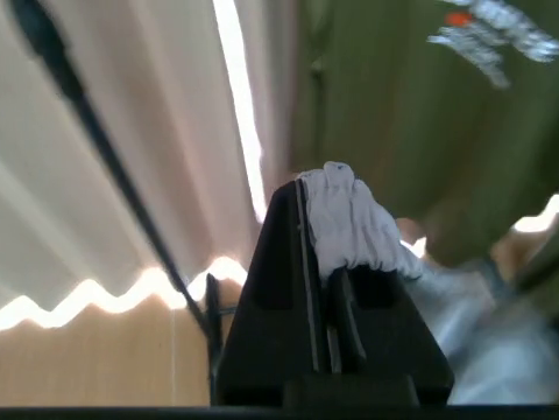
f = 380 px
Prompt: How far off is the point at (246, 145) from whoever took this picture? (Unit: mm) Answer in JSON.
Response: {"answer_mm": 665}

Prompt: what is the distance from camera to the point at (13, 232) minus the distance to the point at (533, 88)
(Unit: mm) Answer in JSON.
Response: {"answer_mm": 468}

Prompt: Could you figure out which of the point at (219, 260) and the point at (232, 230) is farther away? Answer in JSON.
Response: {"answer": "point at (219, 260)"}

